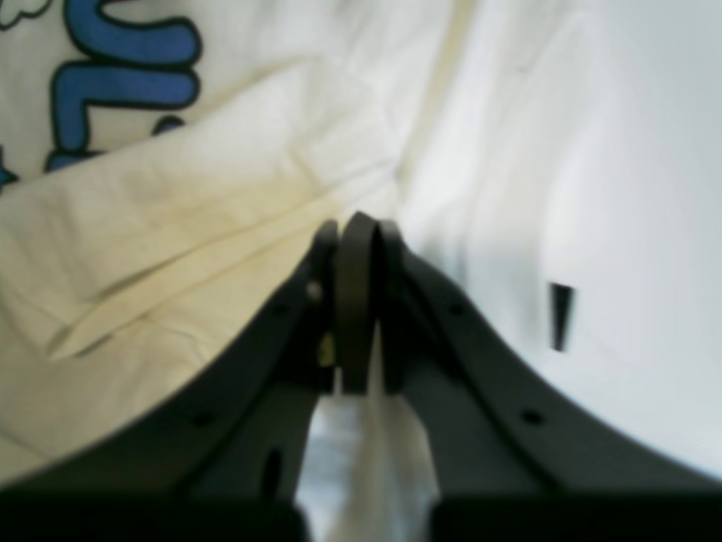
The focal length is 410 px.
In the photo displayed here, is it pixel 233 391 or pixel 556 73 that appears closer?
pixel 233 391

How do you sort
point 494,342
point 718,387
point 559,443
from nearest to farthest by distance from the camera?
1. point 559,443
2. point 494,342
3. point 718,387

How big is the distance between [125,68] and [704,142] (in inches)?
8.51

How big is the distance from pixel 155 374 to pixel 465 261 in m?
0.109

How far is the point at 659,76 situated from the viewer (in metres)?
0.131

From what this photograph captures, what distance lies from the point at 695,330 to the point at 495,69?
10.8 centimetres

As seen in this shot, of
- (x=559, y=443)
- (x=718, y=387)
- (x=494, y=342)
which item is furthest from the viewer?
(x=718, y=387)

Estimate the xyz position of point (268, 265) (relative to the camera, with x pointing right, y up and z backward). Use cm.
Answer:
(-3.0, 0.2, -13.5)

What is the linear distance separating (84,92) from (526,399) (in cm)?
20.7

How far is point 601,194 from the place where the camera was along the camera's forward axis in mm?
136

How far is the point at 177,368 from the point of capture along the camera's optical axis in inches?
5.24

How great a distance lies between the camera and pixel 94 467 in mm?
51

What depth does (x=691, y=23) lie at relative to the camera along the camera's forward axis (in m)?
0.129

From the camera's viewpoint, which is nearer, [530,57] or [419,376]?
[419,376]

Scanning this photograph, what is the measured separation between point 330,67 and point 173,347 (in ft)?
0.369

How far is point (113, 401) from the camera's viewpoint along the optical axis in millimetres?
136

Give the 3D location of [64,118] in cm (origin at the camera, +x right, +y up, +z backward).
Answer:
(-12.8, 6.6, -18.0)

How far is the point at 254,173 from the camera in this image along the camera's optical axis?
0.450 ft

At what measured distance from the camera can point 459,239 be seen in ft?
0.468

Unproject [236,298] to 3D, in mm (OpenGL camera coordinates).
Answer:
(-40, -9, -134)

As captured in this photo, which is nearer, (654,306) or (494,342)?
(494,342)

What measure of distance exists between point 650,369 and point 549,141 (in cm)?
8.2

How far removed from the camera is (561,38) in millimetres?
139
